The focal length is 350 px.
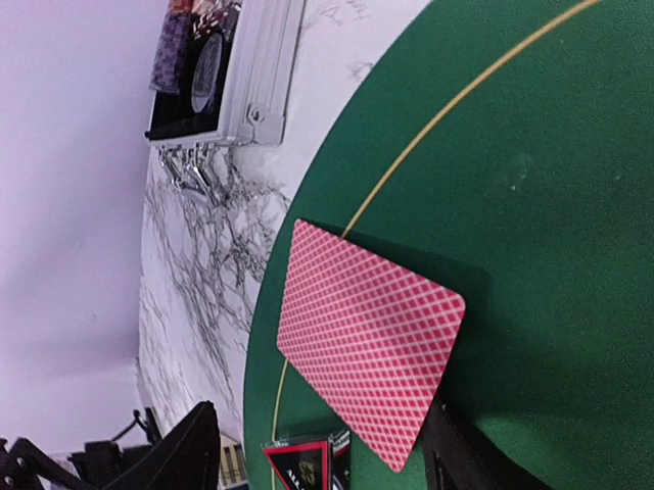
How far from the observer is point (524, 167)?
75mm

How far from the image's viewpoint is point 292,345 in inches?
5.97

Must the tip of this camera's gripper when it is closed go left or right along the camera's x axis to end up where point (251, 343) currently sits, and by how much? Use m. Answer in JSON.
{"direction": "left", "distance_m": 0.038}

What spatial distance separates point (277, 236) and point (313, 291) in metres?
0.04

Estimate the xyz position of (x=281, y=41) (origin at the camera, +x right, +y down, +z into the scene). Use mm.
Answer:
(-18, -98, 153)

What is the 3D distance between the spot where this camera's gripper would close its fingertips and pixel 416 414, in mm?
28

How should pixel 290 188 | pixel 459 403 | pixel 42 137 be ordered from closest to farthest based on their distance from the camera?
pixel 459 403, pixel 290 188, pixel 42 137

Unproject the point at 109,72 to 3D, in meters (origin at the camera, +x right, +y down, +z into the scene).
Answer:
(-0.302, -0.245, 0.407)

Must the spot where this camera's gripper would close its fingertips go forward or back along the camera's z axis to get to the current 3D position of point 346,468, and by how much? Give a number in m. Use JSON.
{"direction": "forward", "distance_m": 0.028}

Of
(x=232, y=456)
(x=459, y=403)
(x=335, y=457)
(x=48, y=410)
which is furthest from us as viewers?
(x=48, y=410)

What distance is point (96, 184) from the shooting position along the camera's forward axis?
0.46m

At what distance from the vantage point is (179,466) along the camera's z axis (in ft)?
0.21

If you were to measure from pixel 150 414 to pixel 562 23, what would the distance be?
2.186 feet

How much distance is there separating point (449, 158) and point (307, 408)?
0.12m

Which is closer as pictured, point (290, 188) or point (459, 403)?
point (459, 403)

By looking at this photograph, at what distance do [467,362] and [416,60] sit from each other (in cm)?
9.4

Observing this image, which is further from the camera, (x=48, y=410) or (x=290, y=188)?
(x=48, y=410)

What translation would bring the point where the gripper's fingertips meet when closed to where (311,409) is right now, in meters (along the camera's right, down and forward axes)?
(-0.004, 0.022, 0.050)

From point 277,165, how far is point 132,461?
521mm

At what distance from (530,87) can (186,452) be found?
0.12 m

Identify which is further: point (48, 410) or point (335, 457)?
point (48, 410)

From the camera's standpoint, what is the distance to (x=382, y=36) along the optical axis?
0.375 ft

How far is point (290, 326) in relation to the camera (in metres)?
0.15

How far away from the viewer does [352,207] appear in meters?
0.13

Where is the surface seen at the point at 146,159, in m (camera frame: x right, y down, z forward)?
(-0.266, -0.128, 0.491)

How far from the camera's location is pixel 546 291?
0.07 metres

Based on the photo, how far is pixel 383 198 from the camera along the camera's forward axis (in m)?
0.11
